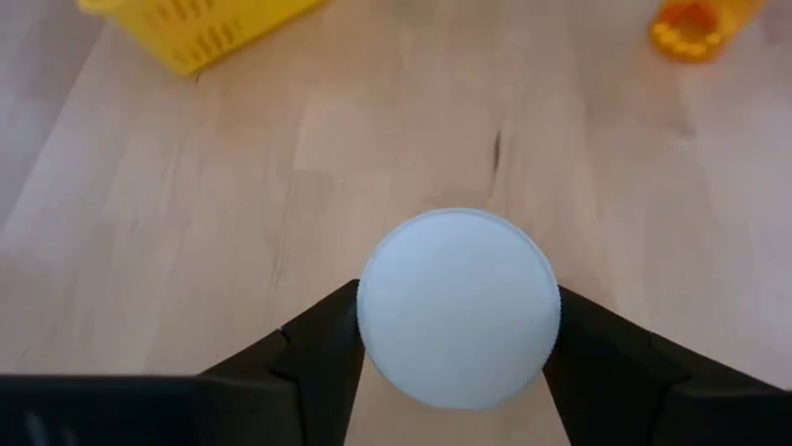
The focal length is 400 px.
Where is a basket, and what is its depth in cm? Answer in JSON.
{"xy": [191, 31], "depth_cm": 19.4}
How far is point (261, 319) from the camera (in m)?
0.162
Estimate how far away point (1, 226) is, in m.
0.190
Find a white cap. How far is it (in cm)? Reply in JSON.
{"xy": [460, 301], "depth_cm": 8.0}
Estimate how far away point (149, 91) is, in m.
0.220
